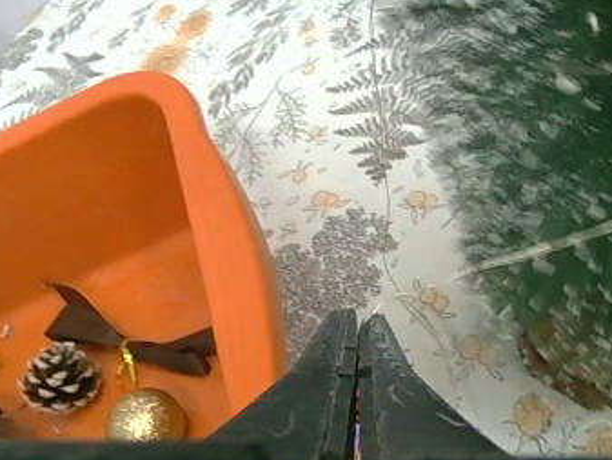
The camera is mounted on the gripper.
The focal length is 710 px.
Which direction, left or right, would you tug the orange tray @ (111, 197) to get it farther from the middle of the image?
Left.
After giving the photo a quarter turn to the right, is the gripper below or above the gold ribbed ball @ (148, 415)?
Below.
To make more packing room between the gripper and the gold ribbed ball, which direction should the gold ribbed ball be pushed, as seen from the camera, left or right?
Left.
